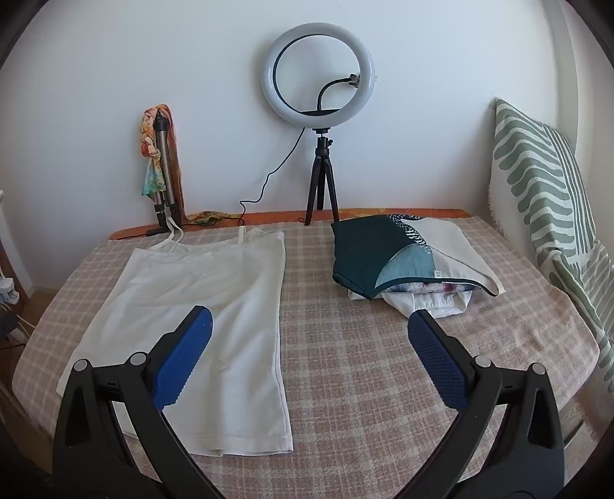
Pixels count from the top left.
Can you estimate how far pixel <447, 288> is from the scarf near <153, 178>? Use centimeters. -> 66.6
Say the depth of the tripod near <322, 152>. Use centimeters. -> 50.4
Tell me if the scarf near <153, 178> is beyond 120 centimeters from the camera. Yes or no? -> No
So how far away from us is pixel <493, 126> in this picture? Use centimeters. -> 52.5
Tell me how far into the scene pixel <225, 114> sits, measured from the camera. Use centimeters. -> 49.3
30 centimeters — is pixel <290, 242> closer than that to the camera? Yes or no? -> No
